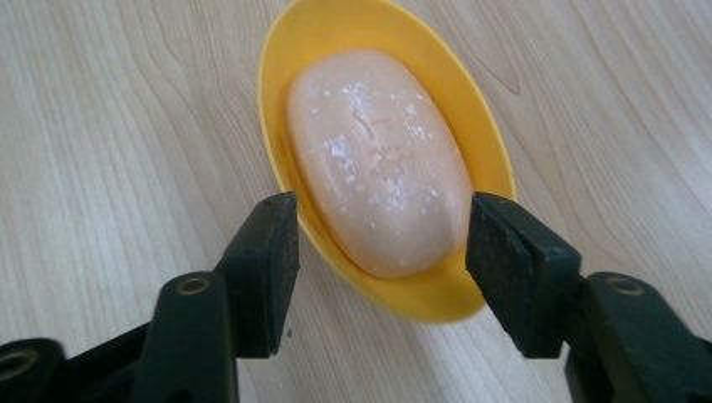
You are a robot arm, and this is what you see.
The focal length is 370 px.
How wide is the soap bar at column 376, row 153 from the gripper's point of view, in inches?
roughly 2.2 inches
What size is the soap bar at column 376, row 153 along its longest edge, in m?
Roughly 0.086 metres at its longest.
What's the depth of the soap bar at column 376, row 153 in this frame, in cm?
Maybe 12.8 centimetres.
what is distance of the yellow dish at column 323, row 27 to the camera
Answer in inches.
The camera is 5.7 inches from the yellow dish at column 323, row 27.
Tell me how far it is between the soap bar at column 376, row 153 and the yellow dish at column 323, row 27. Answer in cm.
Straight line: 6.0 centimetres.
